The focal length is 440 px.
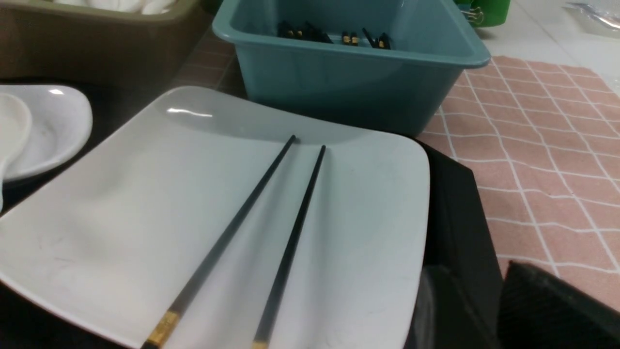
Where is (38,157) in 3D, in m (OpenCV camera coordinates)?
(-0.210, -0.019, 0.331)

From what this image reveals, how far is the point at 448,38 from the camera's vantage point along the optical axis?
0.439 meters

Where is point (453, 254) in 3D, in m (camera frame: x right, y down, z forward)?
(0.087, 0.046, 0.284)

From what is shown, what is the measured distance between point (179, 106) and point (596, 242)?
1.198ft

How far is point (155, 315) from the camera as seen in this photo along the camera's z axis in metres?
0.245

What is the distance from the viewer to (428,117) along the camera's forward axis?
42.1 cm

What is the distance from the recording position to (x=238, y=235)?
11.67 inches

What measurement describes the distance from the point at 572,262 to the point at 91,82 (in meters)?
0.446

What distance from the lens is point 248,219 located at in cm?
30.9

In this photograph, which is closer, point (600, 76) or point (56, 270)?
point (56, 270)

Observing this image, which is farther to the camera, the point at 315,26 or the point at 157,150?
the point at 315,26

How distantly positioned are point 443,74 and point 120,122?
28.0 centimetres

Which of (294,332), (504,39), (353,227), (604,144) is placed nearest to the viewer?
(294,332)

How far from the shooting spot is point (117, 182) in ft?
1.054

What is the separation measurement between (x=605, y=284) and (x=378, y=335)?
0.625 ft

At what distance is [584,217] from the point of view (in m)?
0.381

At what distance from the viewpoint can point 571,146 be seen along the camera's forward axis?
474mm

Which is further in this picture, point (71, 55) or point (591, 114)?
point (591, 114)

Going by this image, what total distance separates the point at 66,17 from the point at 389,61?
10.33 inches

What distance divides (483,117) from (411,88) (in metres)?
0.160

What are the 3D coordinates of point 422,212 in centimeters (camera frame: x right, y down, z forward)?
(7.5, 2.2, 32.1)

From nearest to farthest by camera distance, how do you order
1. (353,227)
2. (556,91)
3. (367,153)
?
(353,227) < (367,153) < (556,91)

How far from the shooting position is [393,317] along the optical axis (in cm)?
25.5
